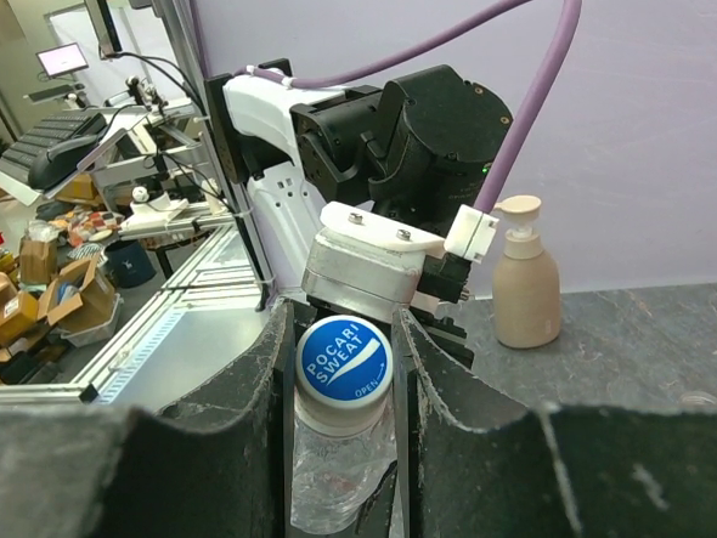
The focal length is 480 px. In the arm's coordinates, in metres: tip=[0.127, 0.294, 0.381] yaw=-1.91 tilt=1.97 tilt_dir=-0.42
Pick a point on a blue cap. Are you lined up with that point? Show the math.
Blue cap: pixel (344, 360)
Where the gripper would land if lowered vertically: below the image
Error right in the image ~ -0.001 m
Error up in the image ~ -0.025 m (measured in the arm's xy plane; from this camera angle, the point appears above the landing spot)
Image right, in the arm's axes = (cos(yaw), sin(yaw)) = (cos(-1.91), sin(-1.91)) = (-0.333, -0.943)
Image up, in the arm's axes = (-sin(yaw), cos(yaw)) = (0.943, -0.333)
Move = error right * image right + error up * image up = -0.001 * (-0.333, -0.943) + (-0.025) * (0.943, -0.333) = (-0.023, 0.009) m
Target = tip + move = (0.127, 0.294) + (-0.023, 0.009) = (0.104, 0.303) m
Distance to move = sqrt((-0.023)**2 + 0.009**2) = 0.025 m
Lined up (within 0.02 m)? 0.025 >= 0.02, so no
